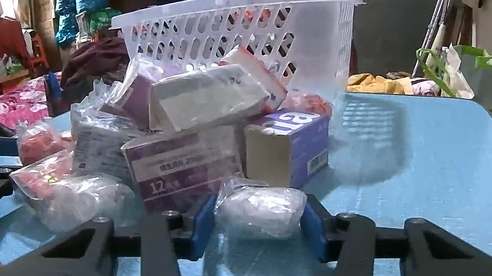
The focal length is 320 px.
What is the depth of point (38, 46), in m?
2.94
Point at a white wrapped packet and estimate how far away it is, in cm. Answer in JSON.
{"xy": [260, 209], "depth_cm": 12.0}
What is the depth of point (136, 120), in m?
0.17
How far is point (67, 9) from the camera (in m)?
2.86
